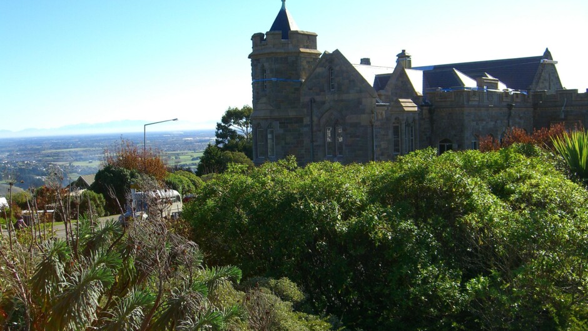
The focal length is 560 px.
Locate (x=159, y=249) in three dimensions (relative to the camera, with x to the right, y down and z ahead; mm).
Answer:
(-1705, 1069, 7129)

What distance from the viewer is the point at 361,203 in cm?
1199

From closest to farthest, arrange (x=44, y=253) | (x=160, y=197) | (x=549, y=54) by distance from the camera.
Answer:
(x=44, y=253) → (x=160, y=197) → (x=549, y=54)

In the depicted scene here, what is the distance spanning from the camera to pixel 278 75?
97.7ft

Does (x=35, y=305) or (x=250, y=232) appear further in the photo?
(x=250, y=232)

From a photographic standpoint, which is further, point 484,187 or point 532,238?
point 484,187

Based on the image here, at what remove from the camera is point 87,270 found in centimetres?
684

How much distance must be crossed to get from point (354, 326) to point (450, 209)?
3.37 m

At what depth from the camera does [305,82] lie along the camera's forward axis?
29.1m

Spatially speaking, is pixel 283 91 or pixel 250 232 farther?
pixel 283 91

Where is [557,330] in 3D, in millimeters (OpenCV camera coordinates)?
(4071, 2545, 8664)

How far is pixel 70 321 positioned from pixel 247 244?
20.8ft

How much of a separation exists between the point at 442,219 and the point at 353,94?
1623cm

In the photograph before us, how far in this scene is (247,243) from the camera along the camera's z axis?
1273cm

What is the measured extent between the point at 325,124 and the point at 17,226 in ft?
49.8

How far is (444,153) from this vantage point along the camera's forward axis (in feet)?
52.3

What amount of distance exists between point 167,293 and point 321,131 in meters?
21.7

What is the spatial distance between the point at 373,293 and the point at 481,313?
2459 mm

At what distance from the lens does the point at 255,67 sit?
99.9 feet

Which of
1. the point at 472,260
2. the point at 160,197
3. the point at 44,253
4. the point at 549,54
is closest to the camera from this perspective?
the point at 44,253

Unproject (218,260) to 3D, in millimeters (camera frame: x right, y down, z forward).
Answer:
(-1729, 2189, 12875)

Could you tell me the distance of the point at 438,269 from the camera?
1021 centimetres

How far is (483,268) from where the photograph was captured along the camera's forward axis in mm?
11094
